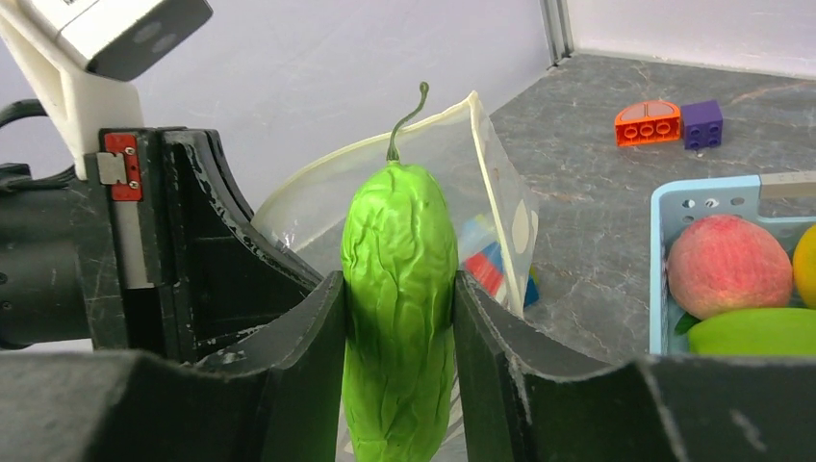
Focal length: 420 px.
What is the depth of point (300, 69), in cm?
56.9
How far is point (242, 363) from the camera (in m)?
0.07
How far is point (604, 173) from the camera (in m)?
0.47
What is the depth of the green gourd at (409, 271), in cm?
13.5
